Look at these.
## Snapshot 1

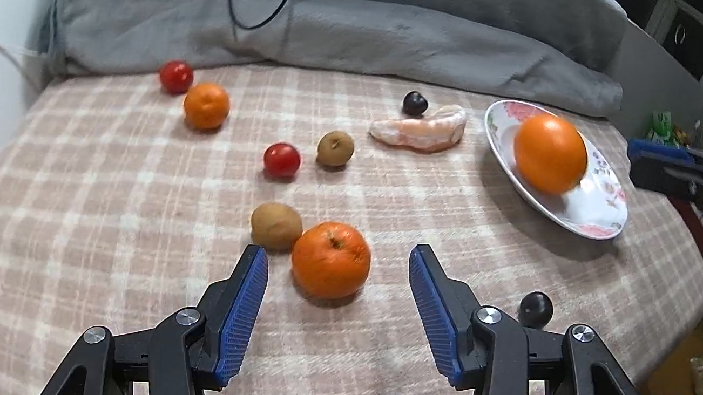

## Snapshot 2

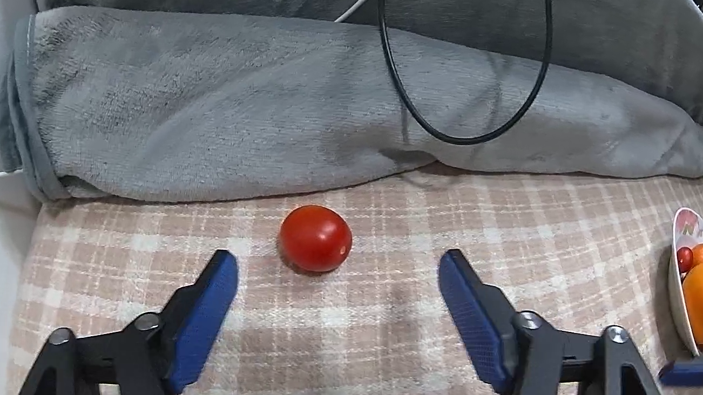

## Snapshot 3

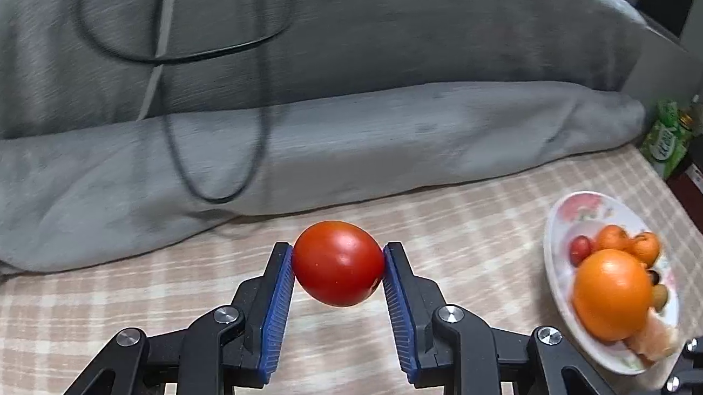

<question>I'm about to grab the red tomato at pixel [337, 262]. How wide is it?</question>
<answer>32 mm wide.</answer>
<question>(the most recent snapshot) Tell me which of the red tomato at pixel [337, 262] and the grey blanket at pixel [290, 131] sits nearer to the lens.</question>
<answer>It's the red tomato.</answer>
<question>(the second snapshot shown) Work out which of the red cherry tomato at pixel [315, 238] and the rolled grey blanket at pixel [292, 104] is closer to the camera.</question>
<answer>Looks like the red cherry tomato.</answer>
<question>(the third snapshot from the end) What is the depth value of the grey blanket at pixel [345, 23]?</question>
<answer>Roughly 314 mm from the viewpoint.</answer>
